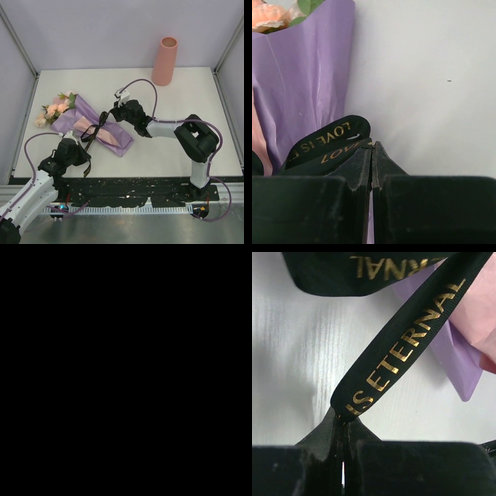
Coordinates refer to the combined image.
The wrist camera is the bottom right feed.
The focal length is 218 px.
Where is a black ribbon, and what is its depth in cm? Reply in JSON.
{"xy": [407, 344], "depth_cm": 9.0}
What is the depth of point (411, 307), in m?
0.092
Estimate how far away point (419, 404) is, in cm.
23.4
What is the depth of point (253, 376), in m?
0.141
